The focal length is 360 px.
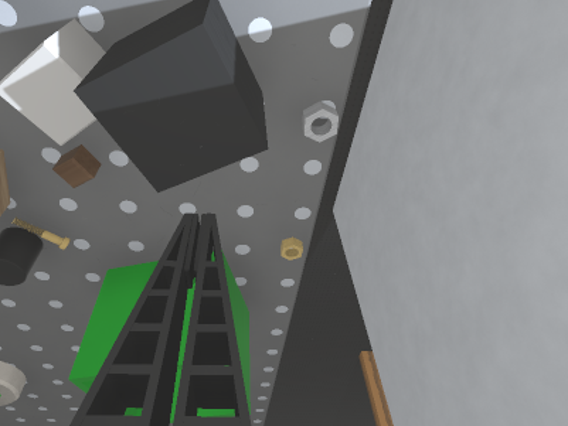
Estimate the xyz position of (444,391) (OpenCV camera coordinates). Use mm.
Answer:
(291, 326, 733)

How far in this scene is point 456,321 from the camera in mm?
694

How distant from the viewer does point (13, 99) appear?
0.499ft

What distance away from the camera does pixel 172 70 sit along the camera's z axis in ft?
0.43

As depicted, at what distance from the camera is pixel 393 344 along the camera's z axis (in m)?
0.94

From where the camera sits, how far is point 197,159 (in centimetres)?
16.0

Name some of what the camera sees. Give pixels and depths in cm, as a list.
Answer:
- bolt (44, 234): 25.4 cm
- cube (179, 95): 13.8 cm
- block (77, 166): 20.3 cm
- nut (323, 129): 21.8 cm

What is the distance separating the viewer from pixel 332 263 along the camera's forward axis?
1715 millimetres

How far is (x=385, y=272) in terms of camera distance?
0.98 metres

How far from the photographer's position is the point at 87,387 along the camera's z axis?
0.24m
